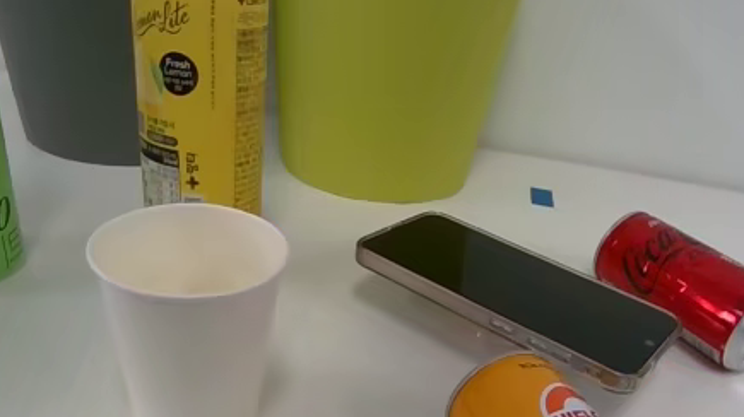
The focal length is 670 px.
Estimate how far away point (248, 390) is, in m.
0.267
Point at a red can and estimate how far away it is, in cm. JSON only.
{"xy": [695, 289], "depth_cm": 37.1}
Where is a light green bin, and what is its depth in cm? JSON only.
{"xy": [395, 2], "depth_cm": 42.3}
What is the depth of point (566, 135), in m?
0.639
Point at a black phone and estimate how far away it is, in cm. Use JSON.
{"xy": [517, 298], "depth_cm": 33.4}
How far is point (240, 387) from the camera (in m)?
0.260
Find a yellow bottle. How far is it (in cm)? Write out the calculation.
Location: (199, 53)
Endpoints: (132, 29), (267, 29)
Size in the image = 267 − 132 = 135 px
True size ≈ 6.2 cm
Distance = focal length × true size / size in the image = 670 × 6.2 / 135 = 30.8 cm
